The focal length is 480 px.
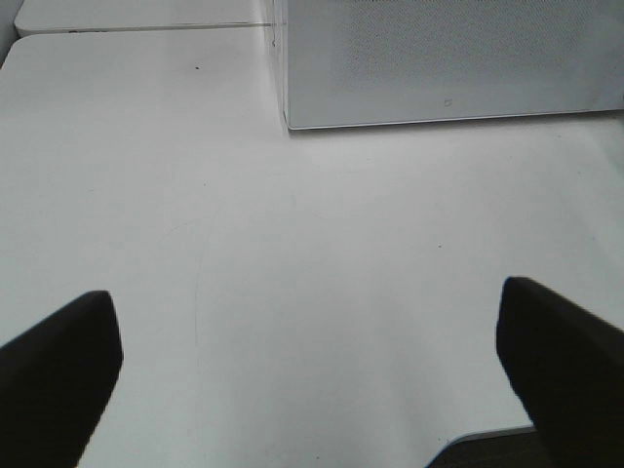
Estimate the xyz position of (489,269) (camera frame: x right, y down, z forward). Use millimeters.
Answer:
(158, 50, 426)

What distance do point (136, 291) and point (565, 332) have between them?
37.0 cm

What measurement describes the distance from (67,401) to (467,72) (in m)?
0.486

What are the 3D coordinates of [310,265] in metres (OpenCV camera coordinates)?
(0.000, 0.047, 0.426)

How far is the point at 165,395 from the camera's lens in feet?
1.140

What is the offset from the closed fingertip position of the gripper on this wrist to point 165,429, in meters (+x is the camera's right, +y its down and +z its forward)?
(-0.099, 0.116, 0.211)

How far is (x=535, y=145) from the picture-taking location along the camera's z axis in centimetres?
53.8

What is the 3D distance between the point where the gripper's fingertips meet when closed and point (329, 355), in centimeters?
26.2

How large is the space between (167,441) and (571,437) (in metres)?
0.298

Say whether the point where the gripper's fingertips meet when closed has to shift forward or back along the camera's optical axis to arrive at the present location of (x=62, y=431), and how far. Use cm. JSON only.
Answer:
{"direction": "back", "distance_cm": 2.2}

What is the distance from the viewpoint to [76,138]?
531mm

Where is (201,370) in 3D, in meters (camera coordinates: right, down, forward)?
(-0.081, 0.118, 0.360)

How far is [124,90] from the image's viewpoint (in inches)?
23.30

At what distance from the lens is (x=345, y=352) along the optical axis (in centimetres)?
37.3

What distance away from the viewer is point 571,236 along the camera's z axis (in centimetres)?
45.4

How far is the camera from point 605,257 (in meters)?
0.438

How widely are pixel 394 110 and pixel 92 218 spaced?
0.326 metres

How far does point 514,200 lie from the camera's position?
1.586 feet

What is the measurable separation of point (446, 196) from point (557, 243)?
4.25 inches

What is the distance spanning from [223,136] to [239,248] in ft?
0.523

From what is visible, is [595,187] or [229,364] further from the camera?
[595,187]

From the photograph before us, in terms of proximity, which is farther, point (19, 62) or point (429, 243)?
point (19, 62)

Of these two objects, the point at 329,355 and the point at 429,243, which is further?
the point at 429,243

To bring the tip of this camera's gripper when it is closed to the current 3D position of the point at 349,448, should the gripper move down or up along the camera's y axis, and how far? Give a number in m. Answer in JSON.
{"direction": "down", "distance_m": 0.127}

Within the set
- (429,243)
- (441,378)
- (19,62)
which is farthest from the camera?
(19,62)

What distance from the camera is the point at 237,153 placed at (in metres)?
0.522

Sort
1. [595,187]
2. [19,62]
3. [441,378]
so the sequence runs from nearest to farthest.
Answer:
[441,378], [595,187], [19,62]
